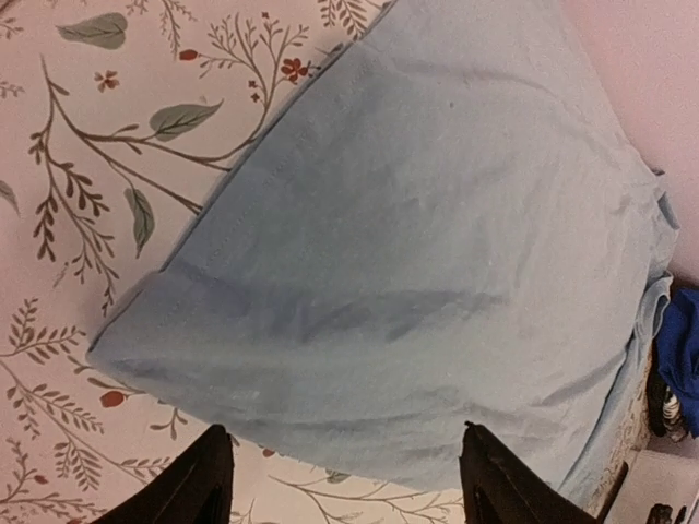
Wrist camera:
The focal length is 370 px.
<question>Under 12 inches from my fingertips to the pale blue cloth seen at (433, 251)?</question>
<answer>yep</answer>
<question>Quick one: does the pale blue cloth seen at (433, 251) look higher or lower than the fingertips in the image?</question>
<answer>higher</answer>
